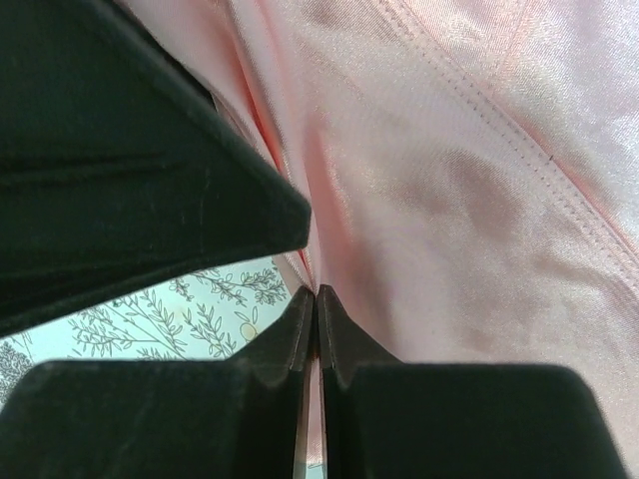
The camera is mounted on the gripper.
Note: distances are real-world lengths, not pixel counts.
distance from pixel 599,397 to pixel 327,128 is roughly 142 millimeters
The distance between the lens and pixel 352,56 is 143 millimeters.
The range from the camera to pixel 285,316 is 108 millimeters.
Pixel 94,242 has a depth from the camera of 69 millimeters.
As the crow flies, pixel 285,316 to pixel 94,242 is 54 millimeters.
